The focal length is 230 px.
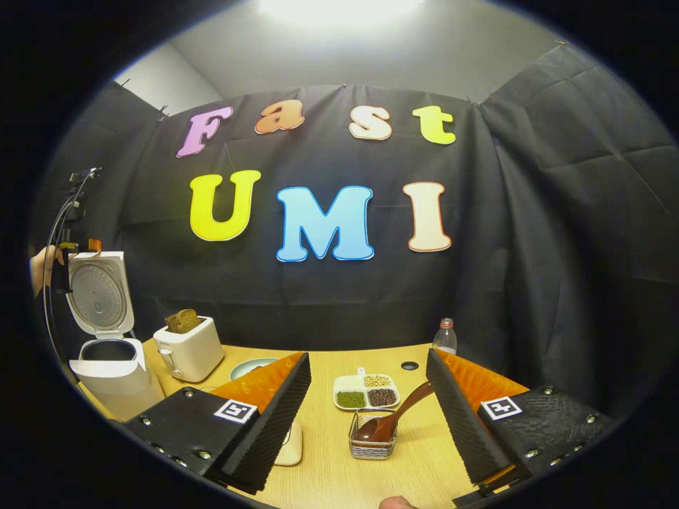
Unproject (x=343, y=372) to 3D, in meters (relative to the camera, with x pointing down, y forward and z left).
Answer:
(0.378, 0.561, -0.002)

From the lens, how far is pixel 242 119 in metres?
0.812

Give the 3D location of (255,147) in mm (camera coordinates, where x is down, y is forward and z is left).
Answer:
(-500, 801, 361)

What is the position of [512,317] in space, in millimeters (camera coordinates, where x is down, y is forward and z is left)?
(250, 586, -588)

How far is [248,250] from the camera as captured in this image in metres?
0.776

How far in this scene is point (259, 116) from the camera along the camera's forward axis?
2.666 ft

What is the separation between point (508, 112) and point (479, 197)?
60.3 centimetres

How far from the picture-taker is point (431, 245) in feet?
2.517

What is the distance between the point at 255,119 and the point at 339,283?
90.8cm

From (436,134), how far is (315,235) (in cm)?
73.6

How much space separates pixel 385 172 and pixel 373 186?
0.278 feet

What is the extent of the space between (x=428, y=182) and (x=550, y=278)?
60.4 centimetres

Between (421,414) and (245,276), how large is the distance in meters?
0.725

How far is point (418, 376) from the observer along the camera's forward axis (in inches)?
19.43

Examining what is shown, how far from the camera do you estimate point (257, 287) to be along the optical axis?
0.768 m

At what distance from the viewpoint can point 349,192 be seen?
0.784m

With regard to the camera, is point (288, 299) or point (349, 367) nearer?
point (349, 367)

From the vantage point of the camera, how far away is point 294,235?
0.777 meters

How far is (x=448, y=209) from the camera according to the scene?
77.8 centimetres

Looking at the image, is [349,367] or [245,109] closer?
[349,367]
